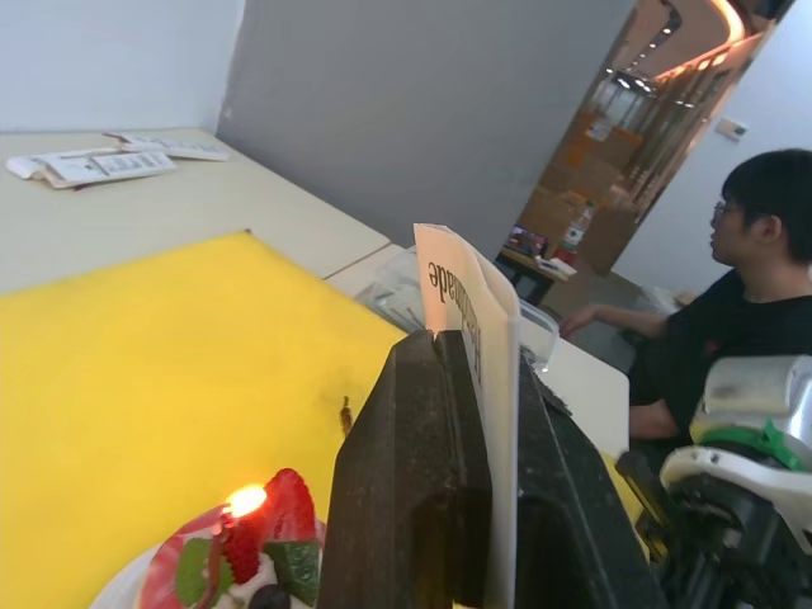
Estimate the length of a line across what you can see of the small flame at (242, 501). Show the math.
True span ≈ 1.5 cm
Endpoints: (230, 508), (264, 491)
Span in the image = √((264 - 230)² + (508 - 491)²) = 38 px
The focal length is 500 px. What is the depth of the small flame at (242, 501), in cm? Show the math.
Distance = focal length · true span / span in the image = 500 · 1.5 / 38 = 19.7 cm
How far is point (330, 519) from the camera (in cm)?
6.1
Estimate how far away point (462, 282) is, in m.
0.076
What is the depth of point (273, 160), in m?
0.864
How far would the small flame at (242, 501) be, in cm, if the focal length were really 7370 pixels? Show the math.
Distance = focal length · true span / span in the image = 7370 · 1.5 / 38 = 290.9 cm
